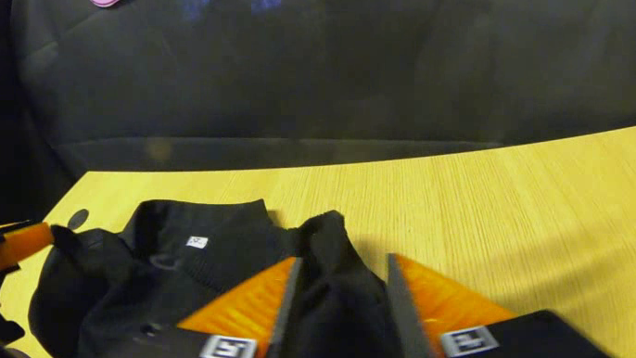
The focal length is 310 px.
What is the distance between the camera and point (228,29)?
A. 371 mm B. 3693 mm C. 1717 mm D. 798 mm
A
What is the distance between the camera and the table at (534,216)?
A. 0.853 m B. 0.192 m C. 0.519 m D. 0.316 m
B
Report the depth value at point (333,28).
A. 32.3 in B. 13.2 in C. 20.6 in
B
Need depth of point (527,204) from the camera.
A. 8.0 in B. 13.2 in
A
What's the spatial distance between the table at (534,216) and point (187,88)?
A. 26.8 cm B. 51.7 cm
B
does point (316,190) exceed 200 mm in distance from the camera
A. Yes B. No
A
